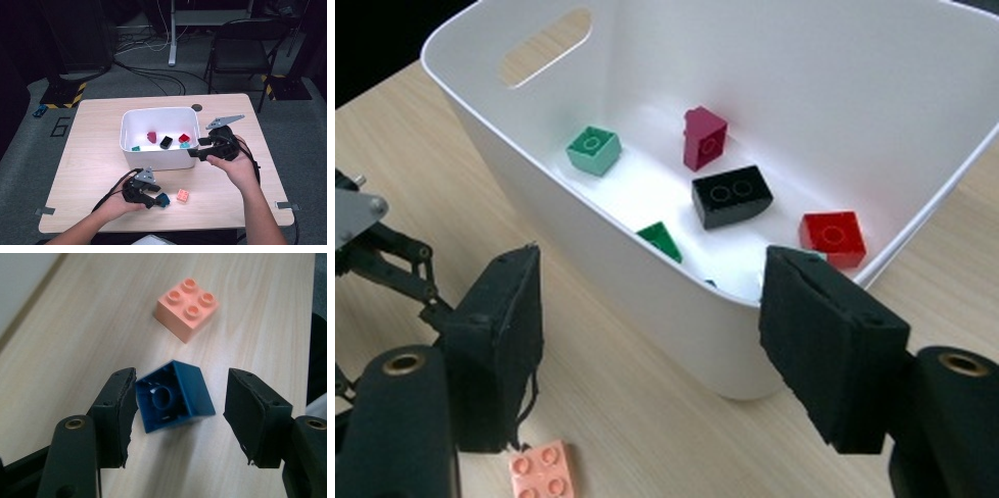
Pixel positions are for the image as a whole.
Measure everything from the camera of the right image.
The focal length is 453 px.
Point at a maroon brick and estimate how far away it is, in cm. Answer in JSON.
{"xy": [707, 135], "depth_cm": 33.3}
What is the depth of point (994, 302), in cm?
27.2
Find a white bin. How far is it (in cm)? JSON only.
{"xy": [840, 32], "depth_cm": 24.5}
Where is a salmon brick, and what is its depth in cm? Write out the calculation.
Location: (543, 470)
Edges: (510, 468), (570, 468)
Span in pixels = 570 - 510 = 60 px
Physical span: about 3.4 cm
Depth = focal length * physical span / span in pixels = 453 * 3.4 / 60 = 25.7 cm
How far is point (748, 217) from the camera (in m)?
0.319
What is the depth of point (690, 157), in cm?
34.9
